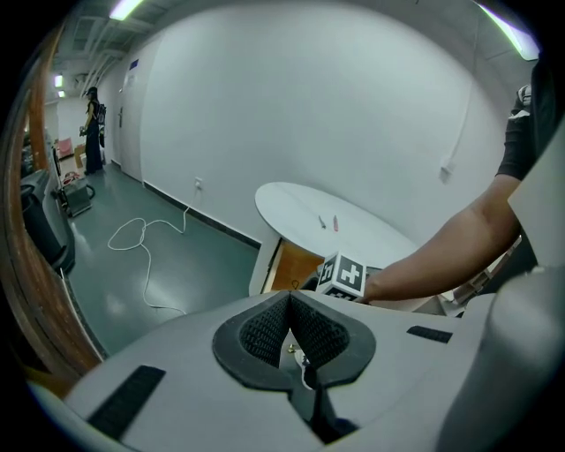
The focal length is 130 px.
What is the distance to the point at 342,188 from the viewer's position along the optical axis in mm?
817

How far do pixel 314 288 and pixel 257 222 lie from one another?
87.5 cm

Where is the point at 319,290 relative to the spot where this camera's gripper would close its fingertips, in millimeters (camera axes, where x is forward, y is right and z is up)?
(124, 56, -71)

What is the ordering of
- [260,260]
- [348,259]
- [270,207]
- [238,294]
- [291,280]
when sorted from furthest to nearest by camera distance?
[238,294], [260,260], [291,280], [270,207], [348,259]

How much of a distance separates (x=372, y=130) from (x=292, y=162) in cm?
53.4

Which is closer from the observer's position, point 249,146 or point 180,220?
point 249,146

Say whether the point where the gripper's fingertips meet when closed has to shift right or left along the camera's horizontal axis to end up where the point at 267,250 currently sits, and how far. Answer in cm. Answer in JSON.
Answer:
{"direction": "left", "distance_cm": 8.6}

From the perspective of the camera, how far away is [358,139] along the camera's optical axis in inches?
25.70

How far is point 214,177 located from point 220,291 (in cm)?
92.4

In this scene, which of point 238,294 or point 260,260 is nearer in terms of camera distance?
point 260,260

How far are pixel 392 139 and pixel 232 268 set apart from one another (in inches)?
57.54

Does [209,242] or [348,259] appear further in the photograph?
[209,242]

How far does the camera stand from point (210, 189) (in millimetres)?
1107

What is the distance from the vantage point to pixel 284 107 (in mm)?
672

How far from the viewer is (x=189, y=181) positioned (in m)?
1.13

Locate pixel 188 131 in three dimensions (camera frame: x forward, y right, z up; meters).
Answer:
(0.892, -0.863, 0.831)

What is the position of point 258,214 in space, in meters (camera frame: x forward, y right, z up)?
(1.094, -0.225, 0.091)

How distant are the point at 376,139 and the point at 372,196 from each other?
0.36 metres

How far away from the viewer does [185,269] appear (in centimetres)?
86.8

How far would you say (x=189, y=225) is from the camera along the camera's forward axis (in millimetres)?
1214

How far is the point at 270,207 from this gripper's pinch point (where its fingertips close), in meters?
0.35

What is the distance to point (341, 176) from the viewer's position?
783mm

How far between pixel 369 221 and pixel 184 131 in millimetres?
1641

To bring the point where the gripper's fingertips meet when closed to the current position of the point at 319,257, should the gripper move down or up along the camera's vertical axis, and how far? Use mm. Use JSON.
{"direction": "down", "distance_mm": 28}

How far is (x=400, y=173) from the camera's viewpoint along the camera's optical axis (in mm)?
658

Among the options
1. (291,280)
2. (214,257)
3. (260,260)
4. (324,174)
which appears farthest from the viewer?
(214,257)

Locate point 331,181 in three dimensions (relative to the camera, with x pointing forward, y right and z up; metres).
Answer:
(0.816, 0.298, 0.283)
